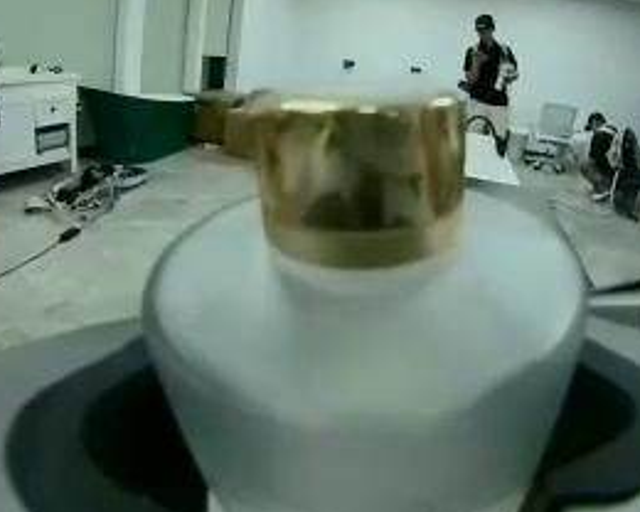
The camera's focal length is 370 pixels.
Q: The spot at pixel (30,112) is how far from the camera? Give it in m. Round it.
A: 2.0 m
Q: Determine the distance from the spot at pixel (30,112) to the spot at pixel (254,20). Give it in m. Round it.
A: 3.3 m
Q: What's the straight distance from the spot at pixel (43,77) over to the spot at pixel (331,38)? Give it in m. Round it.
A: 3.9 m
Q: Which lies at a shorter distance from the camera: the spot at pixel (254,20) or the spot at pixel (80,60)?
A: the spot at pixel (80,60)
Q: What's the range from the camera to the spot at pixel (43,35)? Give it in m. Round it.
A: 2.3 m
